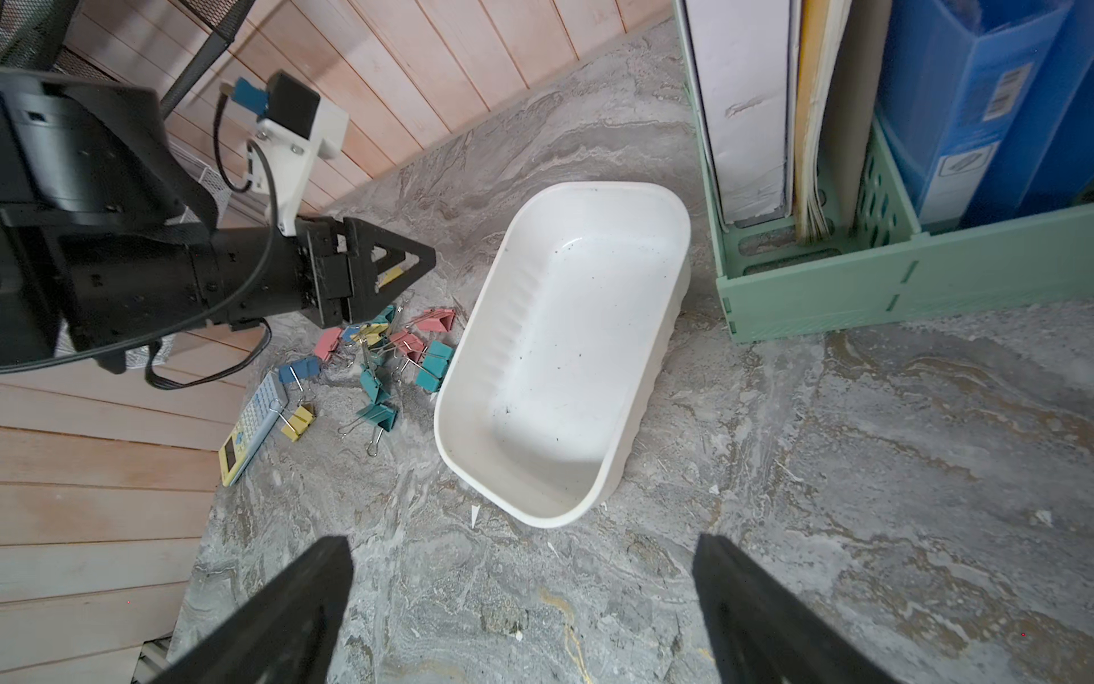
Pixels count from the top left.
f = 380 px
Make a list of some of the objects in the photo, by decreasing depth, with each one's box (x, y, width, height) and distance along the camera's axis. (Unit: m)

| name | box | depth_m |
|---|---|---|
| calculator | [219, 371, 69, 115] | 0.617 |
| blue binder clip | [278, 355, 42, 29] | 0.578 |
| red binder clip | [313, 328, 28, 35] | 0.578 |
| yellow binder clip | [281, 404, 35, 38] | 0.560 |
| yellow binder clip | [353, 323, 36, 24] | 0.528 |
| red binder clip | [389, 330, 36, 33] | 0.489 |
| blue binder clip | [360, 368, 30, 36] | 0.480 |
| red binder clip | [409, 308, 46, 24] | 0.468 |
| blue binder clip | [356, 404, 41, 27] | 0.454 |
| blue binder clip | [415, 340, 39, 53] | 0.446 |
| white plastic bin | [435, 182, 256, 345] | 0.359 |

